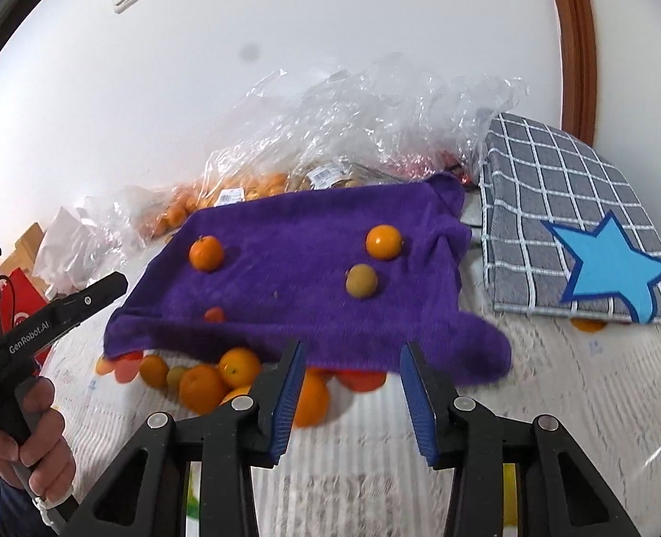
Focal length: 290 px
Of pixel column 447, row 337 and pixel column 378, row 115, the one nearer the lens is pixel column 447, row 337.
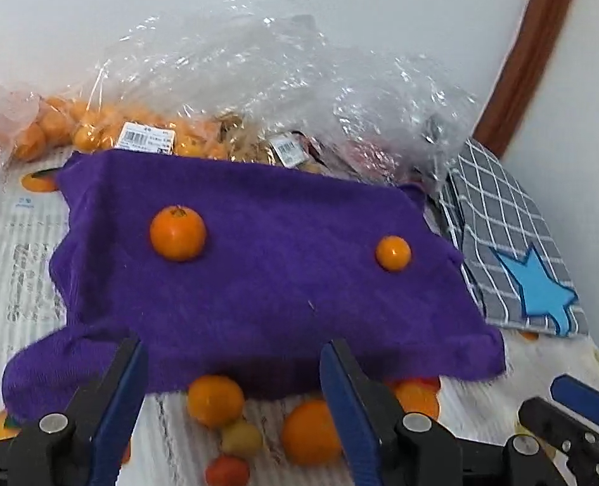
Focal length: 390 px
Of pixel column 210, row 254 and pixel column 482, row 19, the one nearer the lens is pixel column 210, row 254.
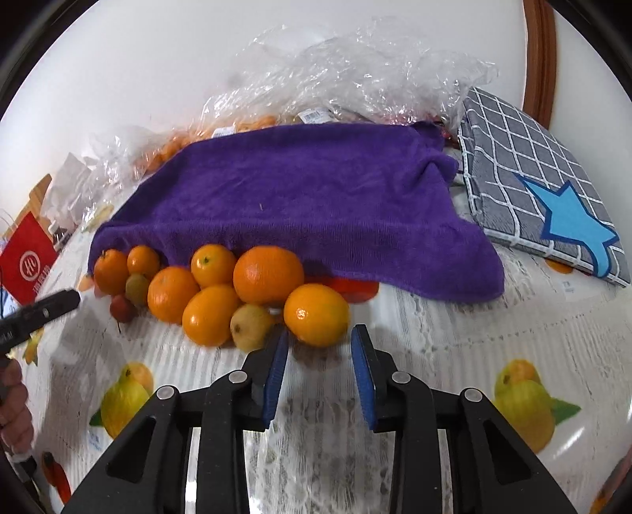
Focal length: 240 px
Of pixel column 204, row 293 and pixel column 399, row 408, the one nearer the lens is pixel column 399, row 408.
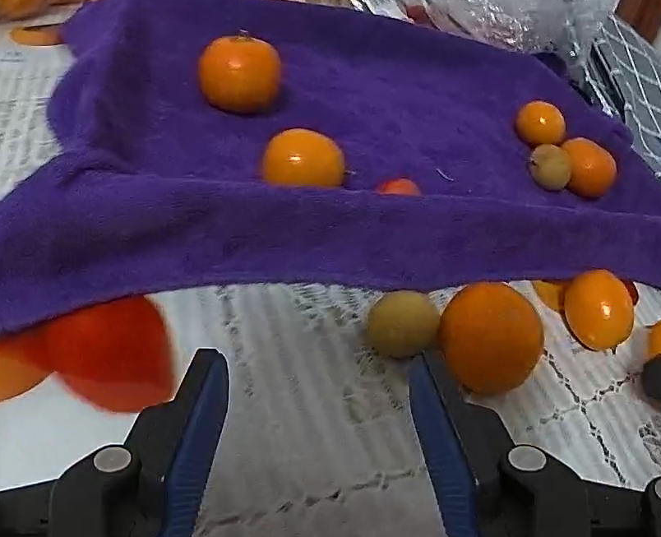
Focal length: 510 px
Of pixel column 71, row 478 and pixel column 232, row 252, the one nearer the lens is pixel column 71, row 478.
